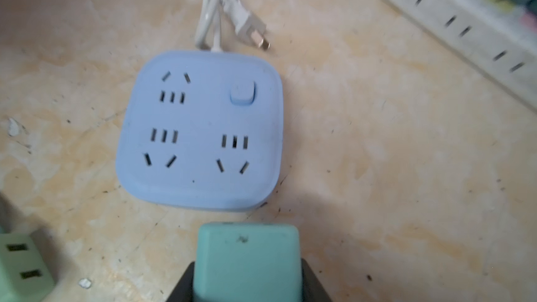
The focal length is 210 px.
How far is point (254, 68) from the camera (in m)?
0.139
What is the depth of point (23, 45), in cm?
18.2
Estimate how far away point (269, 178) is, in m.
0.118
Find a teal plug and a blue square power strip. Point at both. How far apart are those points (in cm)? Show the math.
Teal plug: at (248, 248), depth ≈ 7.5 cm
Blue square power strip: at (203, 129), depth ≈ 12.6 cm
Gap across the image ≈ 5.3 cm
Depth gap = 12.6 - 7.5 = 5.1 cm
Distance = √(gap across the image² + depth gap²) = √(5.3² + 5.1²) = 7.4 cm
